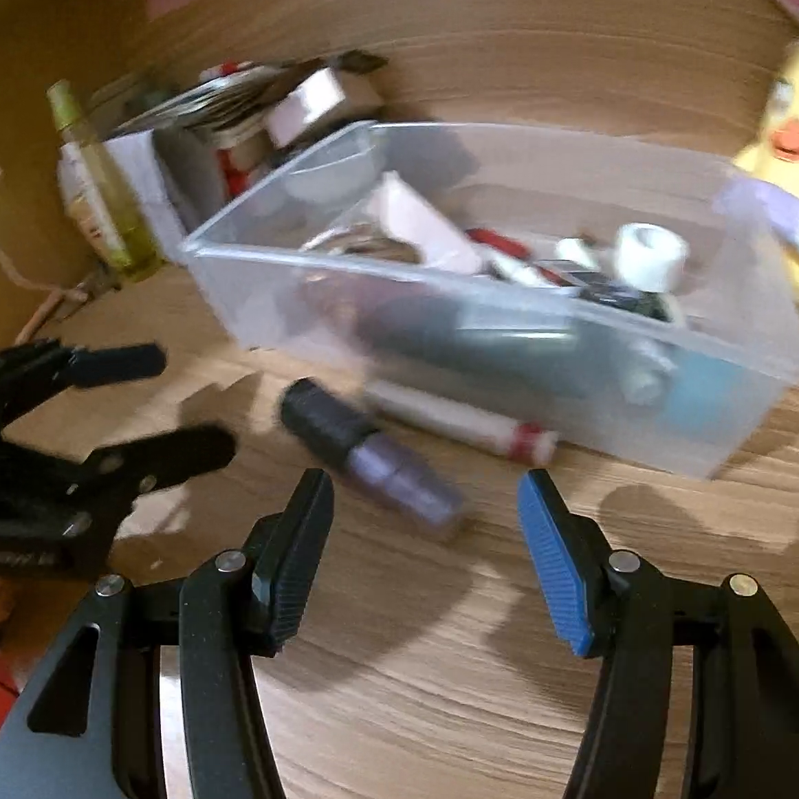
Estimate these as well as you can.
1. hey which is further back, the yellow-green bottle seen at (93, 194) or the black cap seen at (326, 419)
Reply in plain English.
Between the yellow-green bottle seen at (93, 194) and the black cap seen at (326, 419), the object deeper in the scene is the yellow-green bottle.
